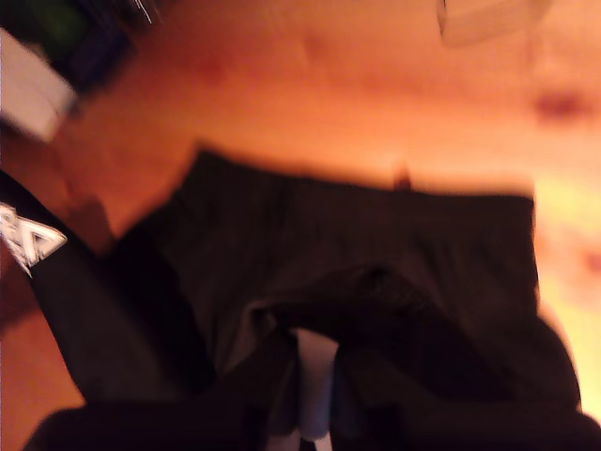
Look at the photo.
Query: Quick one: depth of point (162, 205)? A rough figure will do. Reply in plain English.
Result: In camera coordinates, point (162, 205) has a depth of 514mm.
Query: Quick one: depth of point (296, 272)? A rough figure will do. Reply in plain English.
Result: In camera coordinates, point (296, 272) has a depth of 400mm.
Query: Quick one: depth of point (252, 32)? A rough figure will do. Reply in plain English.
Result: In camera coordinates, point (252, 32) has a depth of 609mm.
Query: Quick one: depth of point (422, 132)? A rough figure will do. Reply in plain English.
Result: In camera coordinates, point (422, 132) has a depth of 427mm.
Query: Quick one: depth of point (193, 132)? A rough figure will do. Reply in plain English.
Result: In camera coordinates, point (193, 132) has a depth of 558mm.
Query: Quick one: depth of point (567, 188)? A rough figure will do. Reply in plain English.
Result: In camera coordinates, point (567, 188) has a depth of 351mm.
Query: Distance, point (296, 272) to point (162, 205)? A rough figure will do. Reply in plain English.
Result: A string stretched from point (296, 272) to point (162, 205) would measure 210mm.
